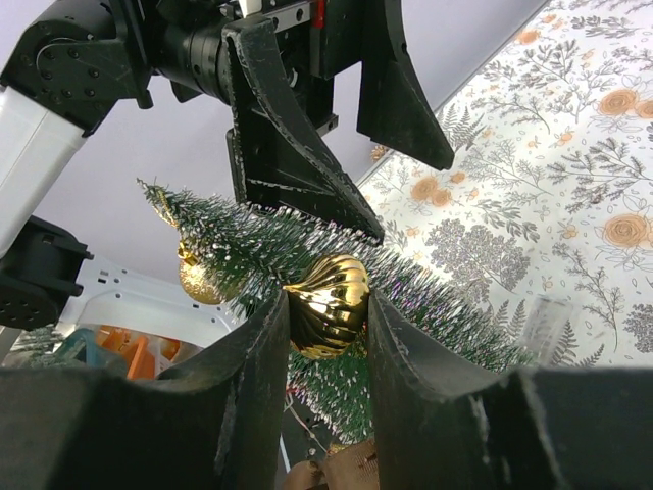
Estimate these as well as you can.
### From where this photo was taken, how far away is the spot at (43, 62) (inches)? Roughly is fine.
9 inches.

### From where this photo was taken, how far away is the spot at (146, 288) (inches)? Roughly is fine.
18 inches.

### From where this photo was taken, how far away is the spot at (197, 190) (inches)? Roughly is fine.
29 inches.

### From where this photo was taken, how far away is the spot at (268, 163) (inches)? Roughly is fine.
9 inches.

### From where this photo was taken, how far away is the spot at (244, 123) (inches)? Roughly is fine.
8 inches.

